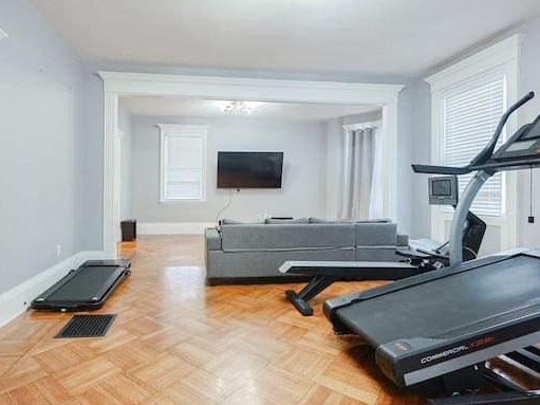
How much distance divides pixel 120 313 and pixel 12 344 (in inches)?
27.4

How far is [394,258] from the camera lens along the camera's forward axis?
370 centimetres

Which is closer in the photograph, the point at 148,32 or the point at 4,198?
the point at 4,198

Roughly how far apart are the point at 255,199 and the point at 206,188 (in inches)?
45.4

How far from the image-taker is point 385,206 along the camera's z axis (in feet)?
16.3

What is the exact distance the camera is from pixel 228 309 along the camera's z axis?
276 cm

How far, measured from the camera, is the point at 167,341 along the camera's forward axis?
7.08ft

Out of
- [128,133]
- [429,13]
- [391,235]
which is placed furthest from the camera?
[128,133]

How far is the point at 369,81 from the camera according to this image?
189 inches

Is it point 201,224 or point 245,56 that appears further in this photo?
point 201,224

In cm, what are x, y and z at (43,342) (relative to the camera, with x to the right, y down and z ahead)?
(-147, 91, 214)

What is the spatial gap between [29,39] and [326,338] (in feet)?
11.3

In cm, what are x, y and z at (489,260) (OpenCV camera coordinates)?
(151, 40, 223)

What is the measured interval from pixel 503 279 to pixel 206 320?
202cm

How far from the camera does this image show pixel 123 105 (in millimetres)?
6427

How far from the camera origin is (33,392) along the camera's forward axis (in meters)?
1.58

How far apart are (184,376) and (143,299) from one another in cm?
144

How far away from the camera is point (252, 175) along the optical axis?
752cm

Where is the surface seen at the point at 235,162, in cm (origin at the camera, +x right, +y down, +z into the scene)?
(-79, -91, 746)

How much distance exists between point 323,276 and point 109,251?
9.67ft

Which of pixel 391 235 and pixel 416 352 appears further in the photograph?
pixel 391 235

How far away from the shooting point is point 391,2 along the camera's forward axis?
9.57 ft

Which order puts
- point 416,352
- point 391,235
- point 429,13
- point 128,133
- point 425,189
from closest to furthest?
point 416,352, point 429,13, point 391,235, point 425,189, point 128,133
